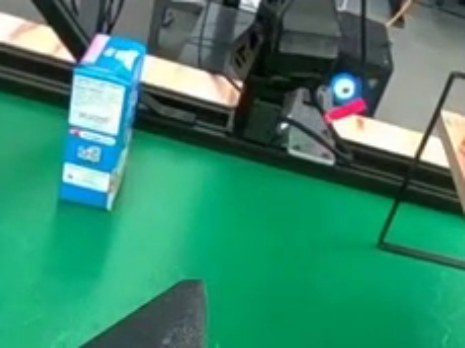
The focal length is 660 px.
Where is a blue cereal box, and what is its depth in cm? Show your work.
Location: (108, 73)
Edges: (83, 202), (115, 40)
Span in pixels = √((115 − 83)² + (202 − 40)²) = 165 px
True span ≈ 13.2 cm
Depth = focal length × true span ÷ span in pixels = 660 × 13.2 ÷ 165 = 52.8 cm
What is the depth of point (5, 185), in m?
0.54
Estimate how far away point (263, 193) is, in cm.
63.7
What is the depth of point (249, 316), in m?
0.49
